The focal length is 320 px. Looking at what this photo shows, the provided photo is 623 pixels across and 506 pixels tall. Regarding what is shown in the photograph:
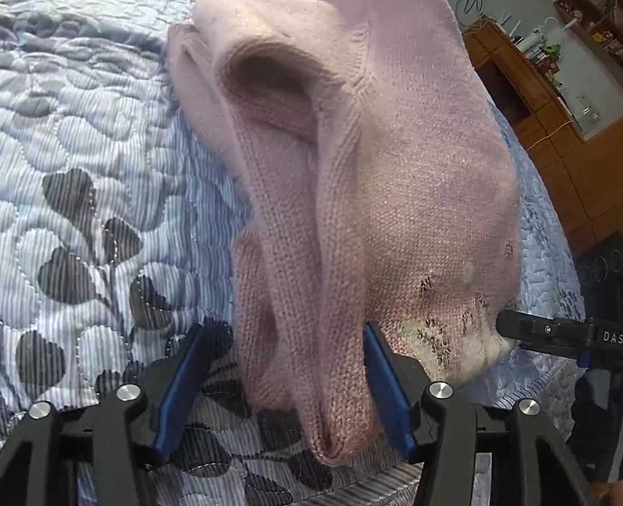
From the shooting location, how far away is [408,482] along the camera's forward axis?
0.140m

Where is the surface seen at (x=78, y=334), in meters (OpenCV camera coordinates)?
(-0.075, 0.027, 0.082)

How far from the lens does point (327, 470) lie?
0.410 feet

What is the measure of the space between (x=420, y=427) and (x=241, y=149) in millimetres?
103

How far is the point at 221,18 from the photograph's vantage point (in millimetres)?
104

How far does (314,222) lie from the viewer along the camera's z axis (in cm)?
10.6

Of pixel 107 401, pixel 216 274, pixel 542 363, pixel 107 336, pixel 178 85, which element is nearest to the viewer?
pixel 107 401

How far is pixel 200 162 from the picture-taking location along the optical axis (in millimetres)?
150

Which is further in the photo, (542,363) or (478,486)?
(542,363)

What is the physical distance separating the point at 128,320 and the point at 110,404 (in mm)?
38

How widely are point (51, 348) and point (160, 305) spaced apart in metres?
0.045

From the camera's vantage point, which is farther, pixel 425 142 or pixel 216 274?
pixel 425 142

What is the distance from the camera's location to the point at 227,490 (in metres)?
0.095

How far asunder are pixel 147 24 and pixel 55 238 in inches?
7.50

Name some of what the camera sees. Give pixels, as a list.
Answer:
- pink knitted sweater [366, 141]

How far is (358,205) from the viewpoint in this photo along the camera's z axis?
10.0 centimetres

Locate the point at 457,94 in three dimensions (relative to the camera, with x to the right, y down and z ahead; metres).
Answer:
(0.096, -0.100, 0.173)

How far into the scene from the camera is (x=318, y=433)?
0.096 m
